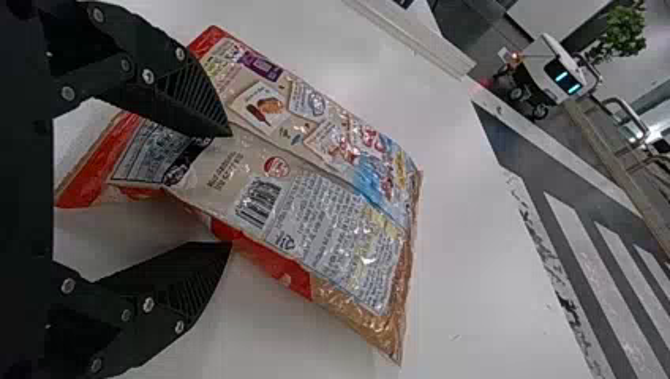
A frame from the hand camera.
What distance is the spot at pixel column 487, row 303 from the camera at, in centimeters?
Approximately 33.0 cm.
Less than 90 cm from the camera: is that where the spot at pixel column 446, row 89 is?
Yes.
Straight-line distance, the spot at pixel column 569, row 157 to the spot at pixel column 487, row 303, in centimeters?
Approximately 506.2 cm.
